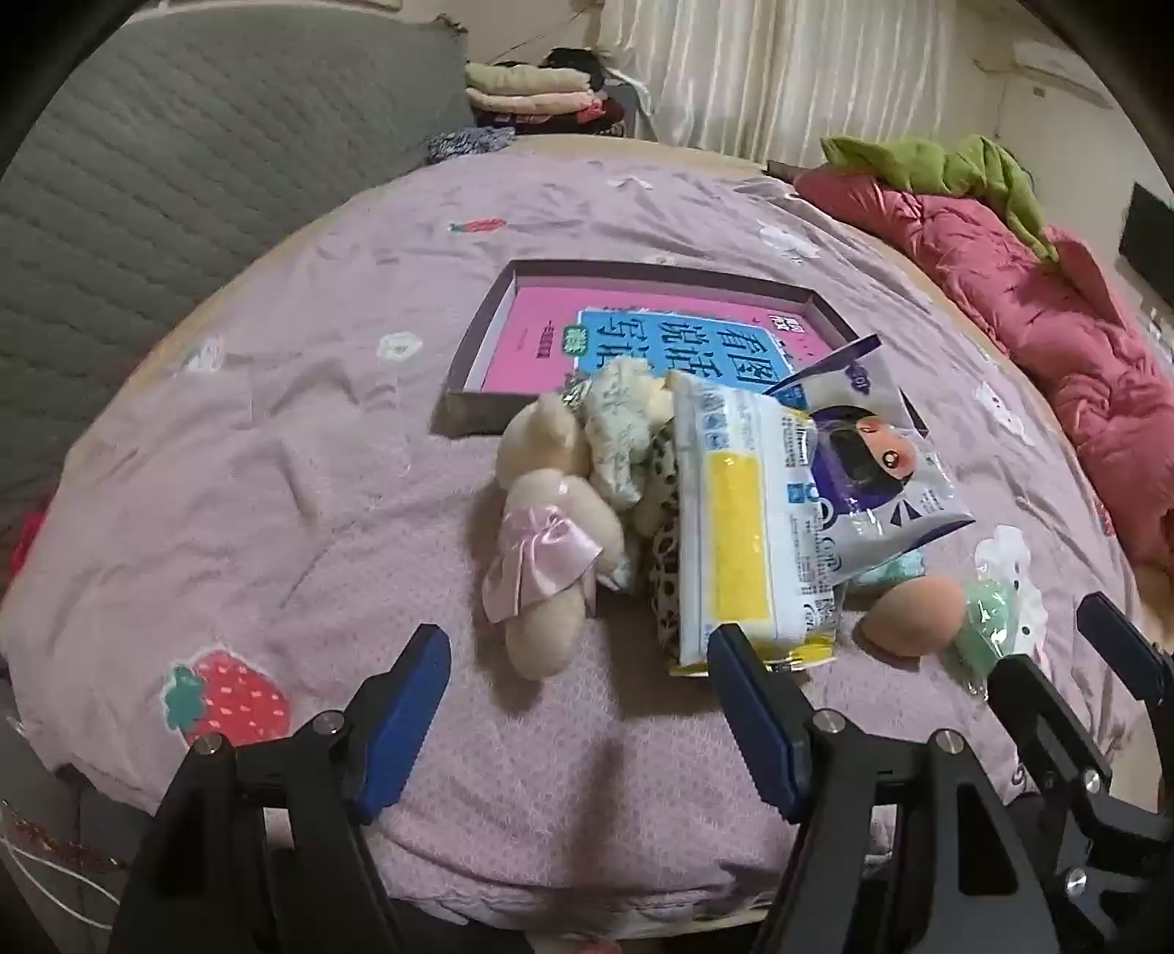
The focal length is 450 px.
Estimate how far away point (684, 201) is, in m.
0.601
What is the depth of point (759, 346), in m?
0.334
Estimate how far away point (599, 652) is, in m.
0.175
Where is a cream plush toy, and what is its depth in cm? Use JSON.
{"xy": [560, 534], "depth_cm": 14.9}
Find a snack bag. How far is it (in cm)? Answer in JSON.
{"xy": [886, 494], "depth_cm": 15.9}
